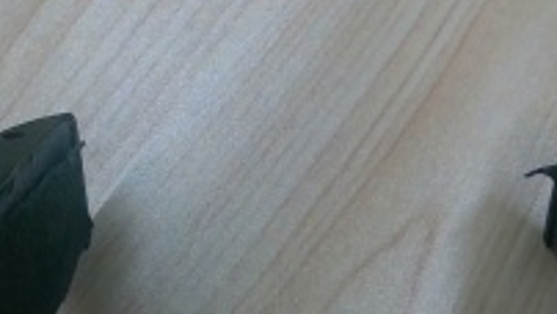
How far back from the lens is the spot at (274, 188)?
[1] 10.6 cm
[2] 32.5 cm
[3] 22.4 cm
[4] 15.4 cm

1

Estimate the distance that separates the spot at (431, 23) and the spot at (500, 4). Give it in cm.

1.6 cm

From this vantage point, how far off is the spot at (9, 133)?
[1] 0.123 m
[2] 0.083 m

2

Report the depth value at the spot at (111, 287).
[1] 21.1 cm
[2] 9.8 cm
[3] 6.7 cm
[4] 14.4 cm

2

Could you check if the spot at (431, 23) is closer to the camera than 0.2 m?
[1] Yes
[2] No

1

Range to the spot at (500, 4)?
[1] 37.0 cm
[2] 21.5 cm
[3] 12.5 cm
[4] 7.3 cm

3

